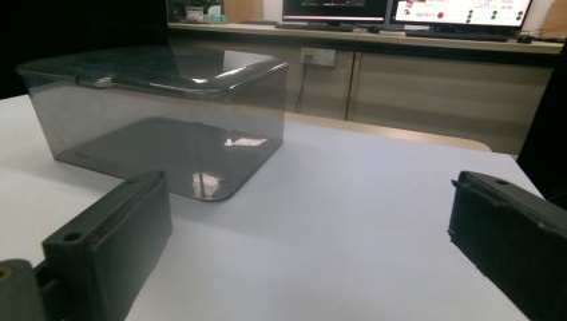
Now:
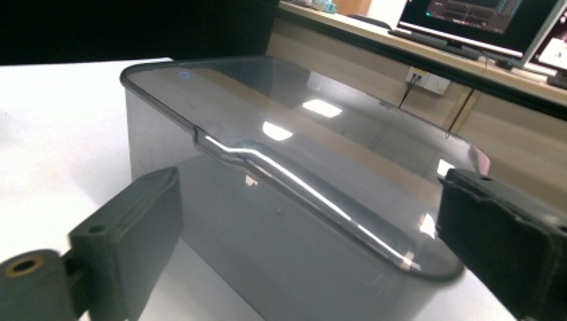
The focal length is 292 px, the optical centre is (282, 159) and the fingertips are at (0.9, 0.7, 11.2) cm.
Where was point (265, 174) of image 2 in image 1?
[125, 86]
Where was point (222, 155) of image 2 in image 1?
[98, 87]
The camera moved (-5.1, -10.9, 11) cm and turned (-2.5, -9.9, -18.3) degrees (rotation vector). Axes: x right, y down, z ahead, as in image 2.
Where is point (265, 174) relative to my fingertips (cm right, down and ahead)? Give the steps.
Same point in image 1: (125, 86)
Lens distortion: small
With the camera's turn undone = (125, 86) rotated by (2.5, 9.9, 18.3) degrees = (213, 42)
Parallax in y = 42 - 174 = -132 px
Pixels from centre = 42 - 159 = -117 px
Depth = (focal length * move down - pixels from centre * move ahead) / parallax = (292 * (-10.9) - (-117) * 11) / (-132) = (-3182.8 - (-1287)) / (-132) = -1895.8 / (-132) = 14.4 cm
Right of the camera = (x - centre x) * depth / focal length = (265 - 282) * 14.4 / 292 = -0.8 cm
Down from the camera = (y - centre y) * depth / focal length = (174 - 159) * 14.4 / 292 = 0.7 cm
From the fingertips = (right, down, depth) - fingertips = (-0.8, 0.7, 14.4) - (0.9, 0.7, 11.2) = (-1.7, 0.0, 3.2) cm
Between the fingers? no
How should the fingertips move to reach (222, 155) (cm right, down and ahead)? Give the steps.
Same point in image 1: (98, 87)
Lens distortion: small
With the camera's turn undone = (98, 87) rotated by (2.5, 9.9, 18.3) degrees = (190, 37)
Parallax in y = 37 - 155 = -118 px
Pixels from centre = 37 - 159 = -122 px
Depth = (focal length * move down - pixels from centre * move ahead) / parallax = (292 * (-10.9) - (-122) * 11) / (-118) = (-3182.8 - (-1342)) / (-118) = -1840.8 / (-118) = 15.6 cm
Right of the camera = (x - centre x) * depth / focal length = (222 - 282) * 15.6 / 292 = -3.2 cm
Down from the camera = (y - centre y) * depth / focal length = (155 - 159) * 15.6 / 292 = -0.2 cm
From the fingertips = (right, down, depth) - fingertips = (-3.2, -0.2, 15.6) - (0.9, 0.7, 11.2) = (-4.1, -0.9, 4.4) cm
Between the fingers? no
